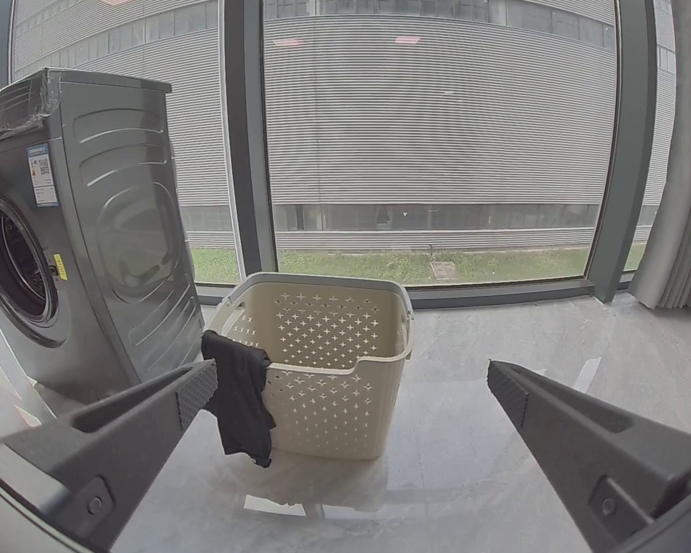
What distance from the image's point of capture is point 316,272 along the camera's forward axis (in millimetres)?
1139

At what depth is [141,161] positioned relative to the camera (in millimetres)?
563

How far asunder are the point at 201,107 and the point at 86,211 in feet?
1.985

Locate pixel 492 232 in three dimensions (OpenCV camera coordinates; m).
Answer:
(0.572, -0.155, 1.050)

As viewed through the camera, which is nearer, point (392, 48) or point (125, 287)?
point (125, 287)

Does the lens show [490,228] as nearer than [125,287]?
No

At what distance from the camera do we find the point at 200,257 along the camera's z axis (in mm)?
1117

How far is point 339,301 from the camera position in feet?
2.333

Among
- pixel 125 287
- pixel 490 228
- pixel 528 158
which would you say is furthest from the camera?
pixel 490 228

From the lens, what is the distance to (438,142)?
0.872 metres

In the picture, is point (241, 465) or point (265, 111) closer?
point (241, 465)

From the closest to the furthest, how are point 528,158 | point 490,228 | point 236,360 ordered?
point 236,360
point 528,158
point 490,228

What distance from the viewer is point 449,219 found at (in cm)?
102.2

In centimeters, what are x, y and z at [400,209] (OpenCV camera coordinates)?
(19.7, -23.5, 100.0)

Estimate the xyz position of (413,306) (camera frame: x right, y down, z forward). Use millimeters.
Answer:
(274, 126, 1165)

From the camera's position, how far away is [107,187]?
469 mm

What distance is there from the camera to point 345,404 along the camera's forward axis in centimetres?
53.0

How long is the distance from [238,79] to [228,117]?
0.122 meters

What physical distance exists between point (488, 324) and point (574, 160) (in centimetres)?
72.9

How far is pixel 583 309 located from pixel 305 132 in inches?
53.02

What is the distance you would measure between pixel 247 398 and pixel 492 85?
3.629ft

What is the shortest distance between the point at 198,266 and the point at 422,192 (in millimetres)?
935

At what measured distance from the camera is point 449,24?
660 mm
